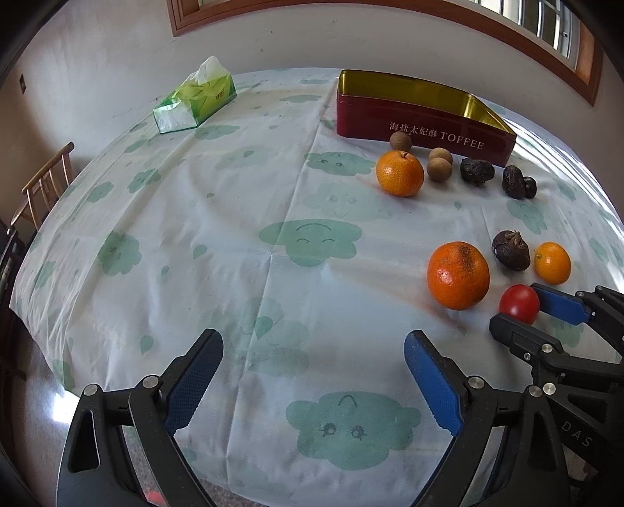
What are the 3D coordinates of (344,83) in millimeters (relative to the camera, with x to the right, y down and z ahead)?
(52, -301, 316)

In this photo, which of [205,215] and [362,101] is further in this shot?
[362,101]

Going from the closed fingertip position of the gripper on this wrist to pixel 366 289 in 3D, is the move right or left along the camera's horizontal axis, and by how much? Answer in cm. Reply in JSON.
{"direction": "right", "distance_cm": 3.2}

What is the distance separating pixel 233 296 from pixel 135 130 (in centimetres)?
52.3

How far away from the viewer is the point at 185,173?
22.5cm

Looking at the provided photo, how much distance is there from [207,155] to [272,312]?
0.213 m

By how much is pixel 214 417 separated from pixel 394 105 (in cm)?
30.2

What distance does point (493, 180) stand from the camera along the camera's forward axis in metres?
0.206

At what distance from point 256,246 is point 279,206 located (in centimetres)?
4.2

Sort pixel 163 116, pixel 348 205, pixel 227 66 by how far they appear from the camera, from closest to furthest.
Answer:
pixel 348 205 → pixel 163 116 → pixel 227 66

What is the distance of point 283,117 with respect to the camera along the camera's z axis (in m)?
0.286

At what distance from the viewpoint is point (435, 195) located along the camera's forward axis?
0.188 meters

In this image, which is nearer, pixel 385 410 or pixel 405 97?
pixel 385 410

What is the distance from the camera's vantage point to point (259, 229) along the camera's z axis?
172 mm

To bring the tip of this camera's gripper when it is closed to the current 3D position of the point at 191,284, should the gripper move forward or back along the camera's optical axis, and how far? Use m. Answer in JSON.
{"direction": "forward", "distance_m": 0.019}

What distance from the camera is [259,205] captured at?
0.187m

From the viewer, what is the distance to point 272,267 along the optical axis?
6.08 inches

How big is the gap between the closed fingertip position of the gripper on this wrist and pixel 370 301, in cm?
3.7

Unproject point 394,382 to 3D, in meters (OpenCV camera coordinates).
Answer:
(0.043, 0.063, 0.112)

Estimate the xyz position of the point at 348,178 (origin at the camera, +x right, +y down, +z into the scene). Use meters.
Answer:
(0.031, -0.075, 0.201)

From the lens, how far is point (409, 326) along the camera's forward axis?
12.8cm

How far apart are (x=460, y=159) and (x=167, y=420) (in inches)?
12.95

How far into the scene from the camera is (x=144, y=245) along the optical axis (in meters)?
0.172

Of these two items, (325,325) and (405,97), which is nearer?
(325,325)

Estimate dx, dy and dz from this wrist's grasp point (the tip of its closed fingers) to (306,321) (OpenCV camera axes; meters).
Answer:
(-0.004, -0.002, 0.004)

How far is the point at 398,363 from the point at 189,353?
10.5cm

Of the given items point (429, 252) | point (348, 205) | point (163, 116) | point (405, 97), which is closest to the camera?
point (429, 252)
